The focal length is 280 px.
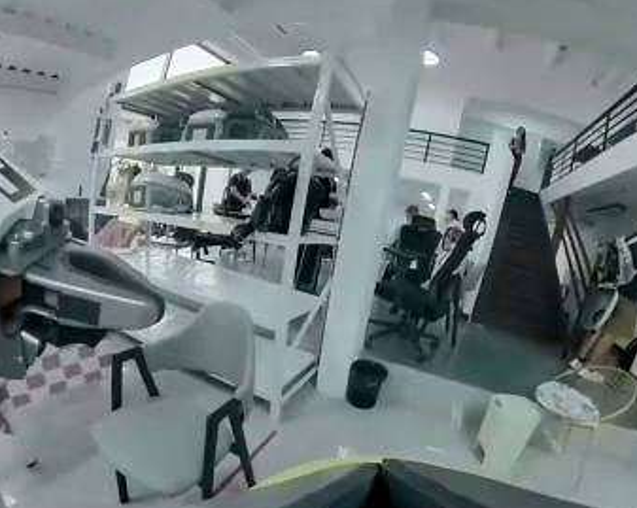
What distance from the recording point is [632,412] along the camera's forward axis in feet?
3.816

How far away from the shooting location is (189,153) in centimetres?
184.8

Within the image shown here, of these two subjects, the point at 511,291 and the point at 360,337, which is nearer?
the point at 360,337

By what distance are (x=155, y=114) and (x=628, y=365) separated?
572.5cm

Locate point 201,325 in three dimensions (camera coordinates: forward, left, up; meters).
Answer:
(1.028, 0.437, -0.247)

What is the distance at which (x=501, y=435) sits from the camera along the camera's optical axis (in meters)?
1.086

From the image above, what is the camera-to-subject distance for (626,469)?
0.863m

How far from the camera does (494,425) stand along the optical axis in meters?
1.137

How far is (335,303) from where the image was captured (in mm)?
1803

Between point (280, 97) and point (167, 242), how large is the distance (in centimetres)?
181.6

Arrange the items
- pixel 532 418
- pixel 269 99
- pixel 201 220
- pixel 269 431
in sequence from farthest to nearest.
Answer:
pixel 269 99 → pixel 201 220 → pixel 269 431 → pixel 532 418

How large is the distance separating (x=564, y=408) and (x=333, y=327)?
1.480m

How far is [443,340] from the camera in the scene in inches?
89.15

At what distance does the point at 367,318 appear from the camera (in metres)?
1.887

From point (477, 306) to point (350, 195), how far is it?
2465 mm

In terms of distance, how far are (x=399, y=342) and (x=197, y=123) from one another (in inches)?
82.58

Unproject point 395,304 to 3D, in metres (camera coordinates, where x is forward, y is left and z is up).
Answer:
(1.928, -0.537, -0.350)

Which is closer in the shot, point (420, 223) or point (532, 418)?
point (532, 418)

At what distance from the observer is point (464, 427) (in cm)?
149.2

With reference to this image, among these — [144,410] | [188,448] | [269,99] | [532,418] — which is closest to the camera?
[188,448]

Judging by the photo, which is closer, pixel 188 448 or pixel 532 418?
pixel 188 448

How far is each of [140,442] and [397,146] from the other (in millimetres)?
1835

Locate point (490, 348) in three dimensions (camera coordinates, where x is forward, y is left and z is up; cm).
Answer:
(223.0, -159.0, -84.3)
